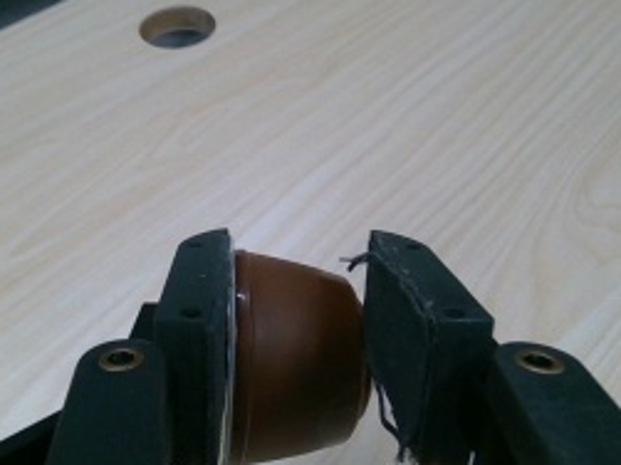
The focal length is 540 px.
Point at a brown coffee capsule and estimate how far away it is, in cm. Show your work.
Position in the image: (303, 382)
Endpoints: (299, 453), (304, 267)
Apparent size = √((304 - 299)² + (453 - 267)²) = 186 px
Physical size ≈ 3.6 cm
Distance from the camera = focal length · physical size / apparent size = 540 · 3.6 / 186 = 10.5 cm
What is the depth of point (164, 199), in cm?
26.1
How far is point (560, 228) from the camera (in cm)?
24.5
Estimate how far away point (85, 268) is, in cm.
23.8
